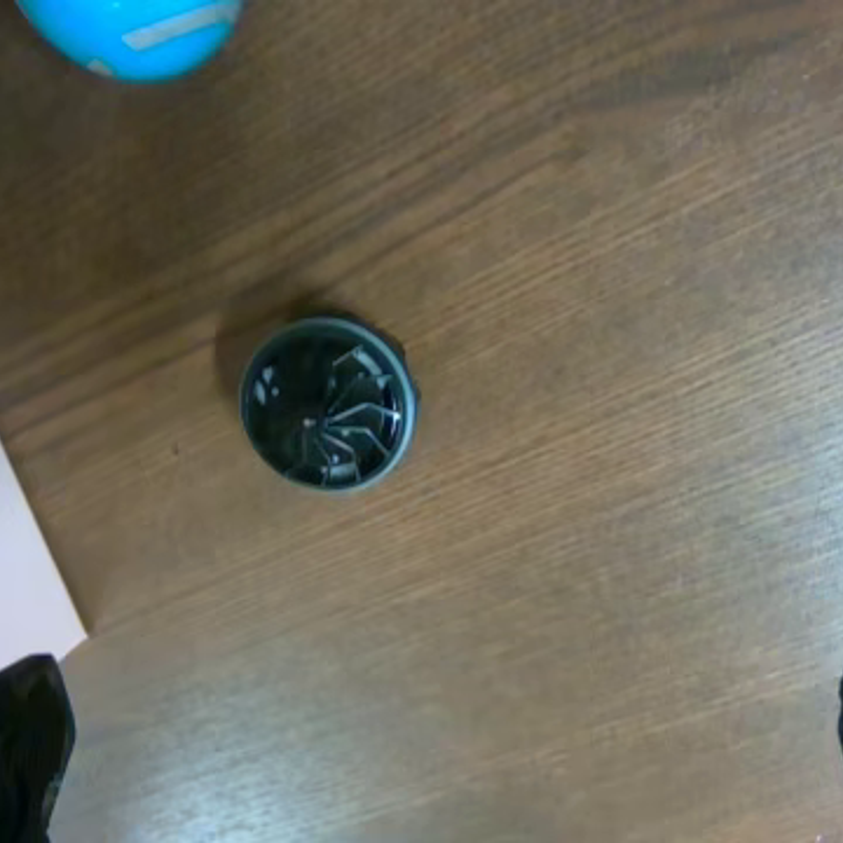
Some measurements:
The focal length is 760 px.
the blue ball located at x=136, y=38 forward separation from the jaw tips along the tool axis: 5.3 inches.
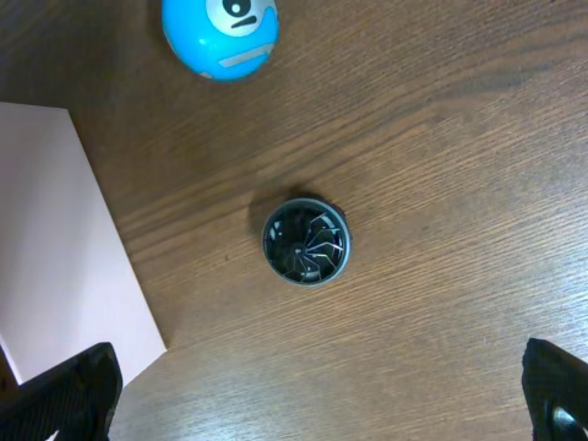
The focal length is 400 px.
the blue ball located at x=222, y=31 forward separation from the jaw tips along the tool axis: 5.4 inches.
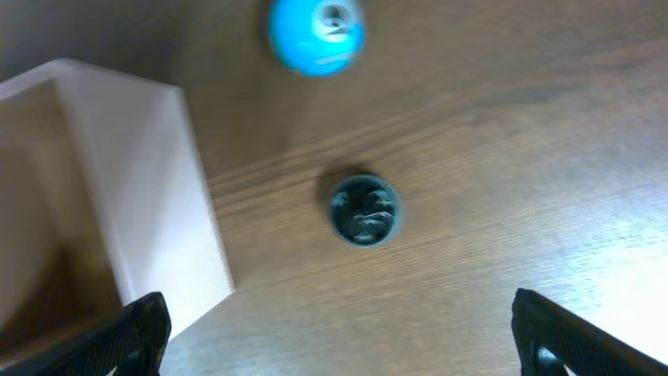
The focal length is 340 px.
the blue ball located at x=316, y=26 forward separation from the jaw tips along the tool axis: 6.0 inches.
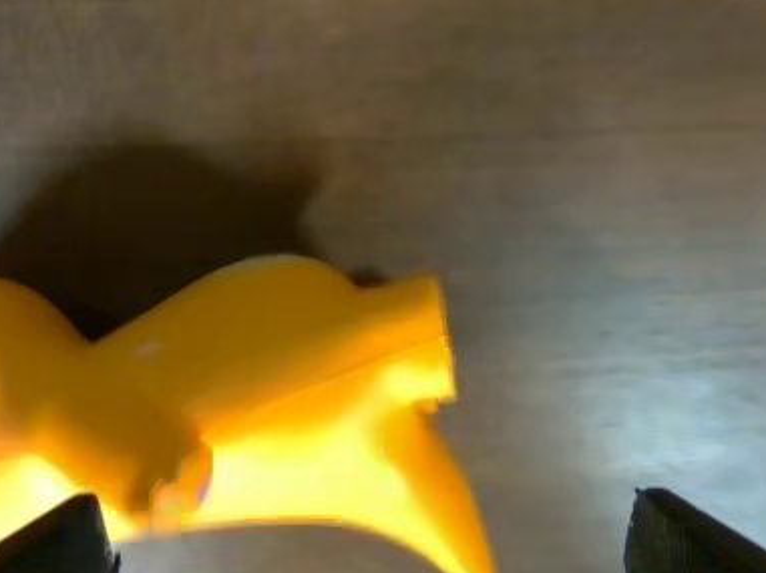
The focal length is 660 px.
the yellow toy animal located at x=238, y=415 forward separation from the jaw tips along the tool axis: 1.2 inches.
